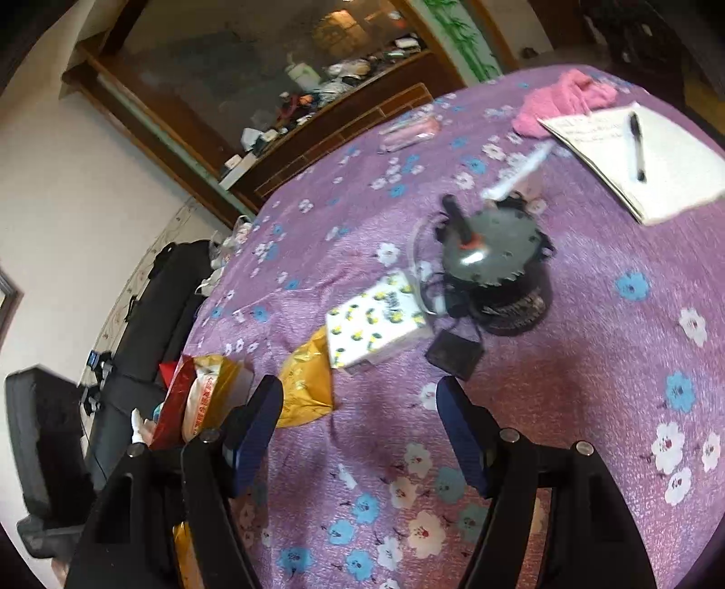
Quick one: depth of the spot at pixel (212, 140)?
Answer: 117.8 centimetres
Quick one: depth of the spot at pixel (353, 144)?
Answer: 52.0 centimetres
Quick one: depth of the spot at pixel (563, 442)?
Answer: 9.6 centimetres
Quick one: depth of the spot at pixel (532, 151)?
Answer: 21.3 centimetres
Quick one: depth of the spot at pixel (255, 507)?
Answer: 18.3 centimetres
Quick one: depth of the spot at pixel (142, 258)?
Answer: 121.5 centimetres
